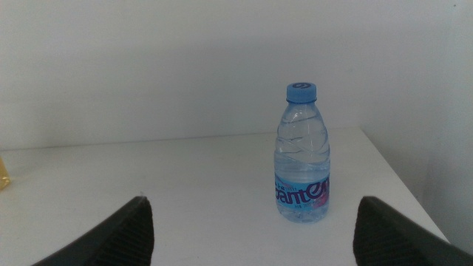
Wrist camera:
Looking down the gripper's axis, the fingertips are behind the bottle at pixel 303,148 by 24 cm.
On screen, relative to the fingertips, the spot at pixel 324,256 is lower.
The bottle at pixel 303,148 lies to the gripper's right.
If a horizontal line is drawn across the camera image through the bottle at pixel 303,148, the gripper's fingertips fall below it.
